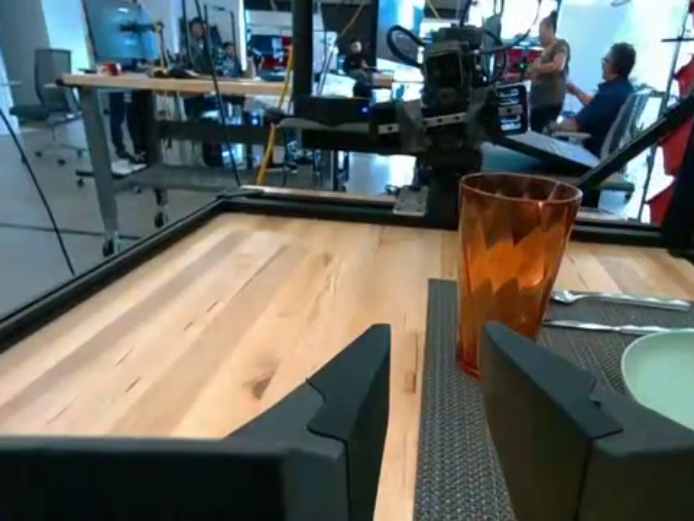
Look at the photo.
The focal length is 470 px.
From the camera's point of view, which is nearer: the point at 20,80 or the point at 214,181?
the point at 214,181
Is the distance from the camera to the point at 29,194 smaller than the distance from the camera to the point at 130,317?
No
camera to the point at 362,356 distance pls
Approximately 0.08 m.
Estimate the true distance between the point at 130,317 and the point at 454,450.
About 0.33 m apart.
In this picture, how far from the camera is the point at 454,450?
About 0.30 m.
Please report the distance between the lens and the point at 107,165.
Estimated at 2.98 m.
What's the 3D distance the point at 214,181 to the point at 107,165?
Estimated: 0.62 m.
